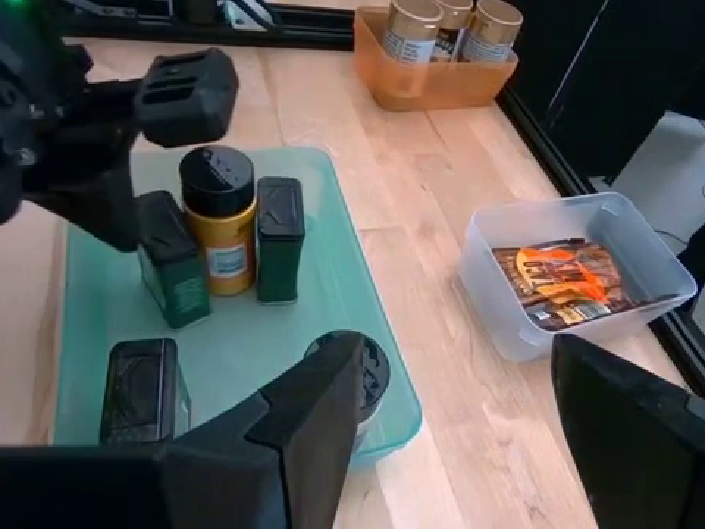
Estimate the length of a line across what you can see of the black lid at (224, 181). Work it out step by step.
True size: about 4.1 cm
Edges: (181, 181), (253, 181)
Apparent size = 253 - 181 = 72 px
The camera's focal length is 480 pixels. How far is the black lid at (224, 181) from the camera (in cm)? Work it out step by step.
Depth = focal length * true size / apparent size = 480 * 4.1 / 72 = 27.3 cm
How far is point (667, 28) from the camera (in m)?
1.478
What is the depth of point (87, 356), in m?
0.316
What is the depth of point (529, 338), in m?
0.364
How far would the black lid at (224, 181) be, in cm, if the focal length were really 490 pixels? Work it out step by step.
Depth = focal length * true size / apparent size = 490 * 4.1 / 72 = 27.9 cm
